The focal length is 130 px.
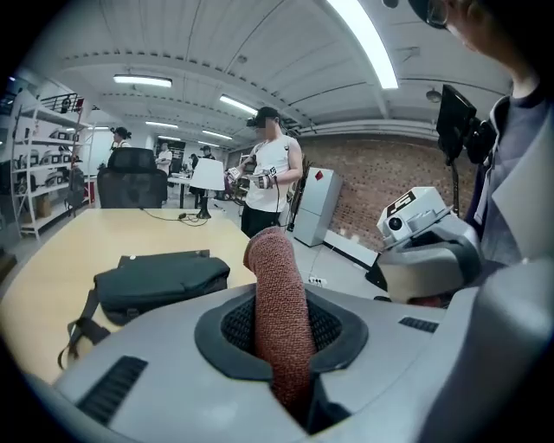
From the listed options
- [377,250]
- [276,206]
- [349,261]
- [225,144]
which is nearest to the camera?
[276,206]

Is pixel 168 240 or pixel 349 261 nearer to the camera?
pixel 168 240

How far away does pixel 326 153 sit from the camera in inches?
110.41

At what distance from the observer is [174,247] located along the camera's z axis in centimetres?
42.8

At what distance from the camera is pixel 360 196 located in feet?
7.46

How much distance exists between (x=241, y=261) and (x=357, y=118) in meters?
3.40

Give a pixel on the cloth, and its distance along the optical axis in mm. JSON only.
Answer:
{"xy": [280, 320], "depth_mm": 64}

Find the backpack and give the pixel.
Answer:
(161, 281)

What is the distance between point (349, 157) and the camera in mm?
2399

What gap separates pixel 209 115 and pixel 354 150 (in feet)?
13.33

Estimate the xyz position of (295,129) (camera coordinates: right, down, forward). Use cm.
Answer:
(48.8, -238.9, 304.9)

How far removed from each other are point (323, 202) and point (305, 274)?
1.30m

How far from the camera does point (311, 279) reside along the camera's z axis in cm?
162.9

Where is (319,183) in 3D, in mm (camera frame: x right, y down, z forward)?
(792, -662, 2321)

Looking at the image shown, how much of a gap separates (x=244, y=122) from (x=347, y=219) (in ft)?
14.12

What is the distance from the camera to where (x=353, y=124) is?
6.337ft

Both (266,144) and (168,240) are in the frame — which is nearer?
(168,240)

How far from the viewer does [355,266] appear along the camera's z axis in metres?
2.15

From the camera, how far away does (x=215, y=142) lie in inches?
194.29
